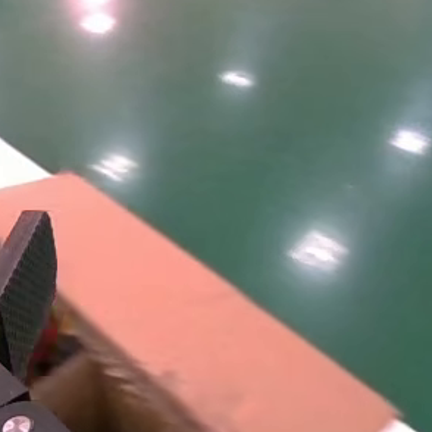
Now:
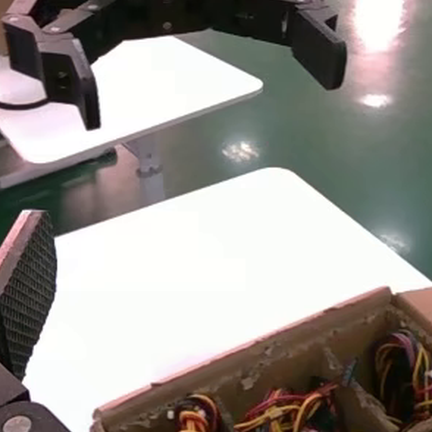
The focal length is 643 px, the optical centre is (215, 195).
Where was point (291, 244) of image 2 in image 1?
out of view
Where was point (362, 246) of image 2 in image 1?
[4, 163]
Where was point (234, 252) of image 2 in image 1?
out of view
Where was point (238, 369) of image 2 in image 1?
out of view
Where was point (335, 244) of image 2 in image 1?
out of view
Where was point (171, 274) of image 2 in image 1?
out of view
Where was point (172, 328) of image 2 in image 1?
out of view
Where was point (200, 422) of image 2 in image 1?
out of view
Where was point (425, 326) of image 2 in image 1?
out of view
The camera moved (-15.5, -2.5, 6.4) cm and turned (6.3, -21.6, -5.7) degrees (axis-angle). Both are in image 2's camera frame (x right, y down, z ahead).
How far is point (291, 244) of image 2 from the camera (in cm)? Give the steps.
Same point in image 1: out of view, so can't triangulate
Depth ≈ 94.8 cm
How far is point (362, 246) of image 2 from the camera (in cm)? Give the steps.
Same point in image 1: (4, 163)
Lens distortion: small
Corrected for the turn = (4, 163) rotated by (-6.3, 21.6, 5.7) degrees = (254, 226)
Disparity in x = 254 - 362 = -108 px
Pixels from centre = 254 - 215 = 39 px
Depth = (focal length · move right - pixels from centre · move ahead) / disparity = (643 · (-15.5) - 39 · 6.4) / (-108) = (-9966.5 - 249.6) / (-108) = -10216.1 / (-108) = 94.6 cm
